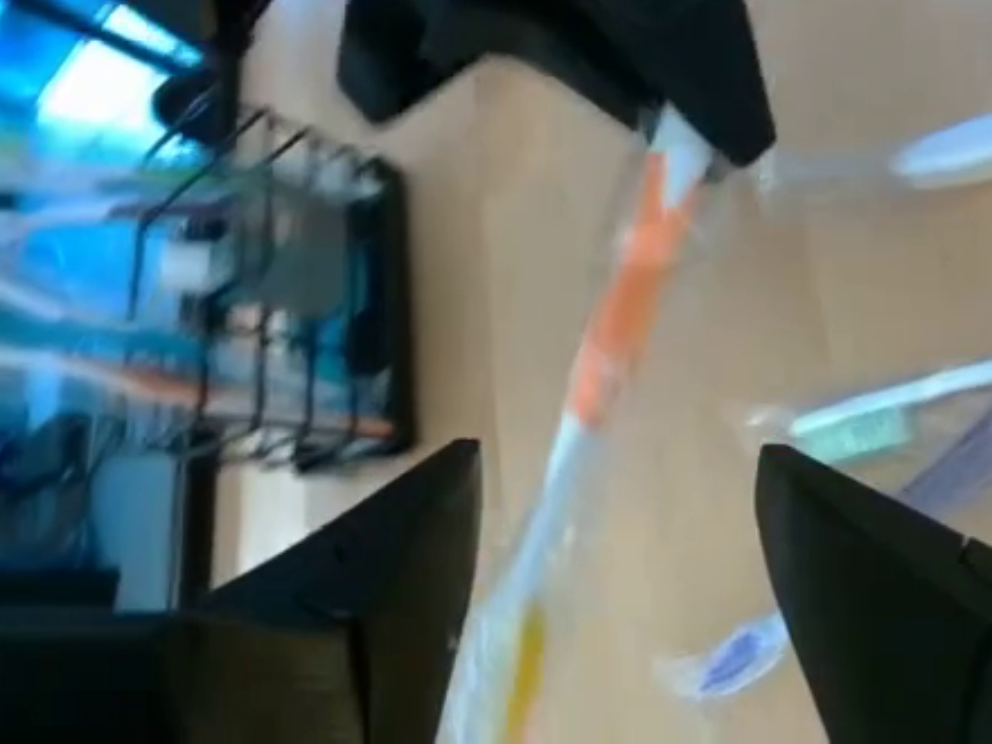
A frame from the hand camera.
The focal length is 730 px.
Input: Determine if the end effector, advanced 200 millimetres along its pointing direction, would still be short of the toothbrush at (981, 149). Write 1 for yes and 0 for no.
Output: 0
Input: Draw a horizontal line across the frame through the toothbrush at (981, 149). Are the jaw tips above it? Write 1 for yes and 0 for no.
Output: 0
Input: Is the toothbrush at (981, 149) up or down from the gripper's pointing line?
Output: up
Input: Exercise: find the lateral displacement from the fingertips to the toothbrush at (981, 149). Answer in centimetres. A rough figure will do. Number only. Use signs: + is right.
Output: 10
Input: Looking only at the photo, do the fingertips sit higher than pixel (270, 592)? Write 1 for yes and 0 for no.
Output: 1
